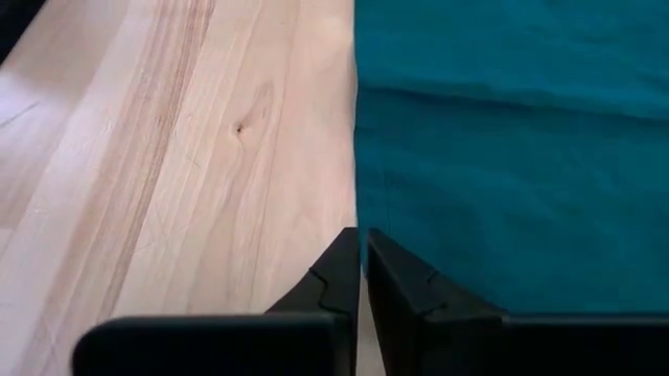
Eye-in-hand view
(1) Depth estimate for the surface at (17, 256), please. I need it in m.
Solution: 0.123 m.
(2) Depth estimate for the surface at (79, 130), please. I need it in m.
Solution: 0.148 m.
(3) Depth estimate for the surface at (200, 73), please. I need it in m.
Solution: 0.165 m.
(4) Depth estimate for the surface at (507, 187), please. I need it in m.
Solution: 0.142 m.
